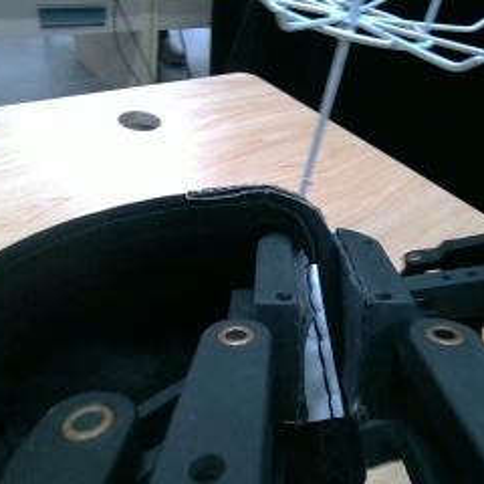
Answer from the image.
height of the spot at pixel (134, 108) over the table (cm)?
0.0 cm.
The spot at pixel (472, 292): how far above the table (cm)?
14.2 cm.
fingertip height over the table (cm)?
18.5 cm.
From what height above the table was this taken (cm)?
25.6 cm.
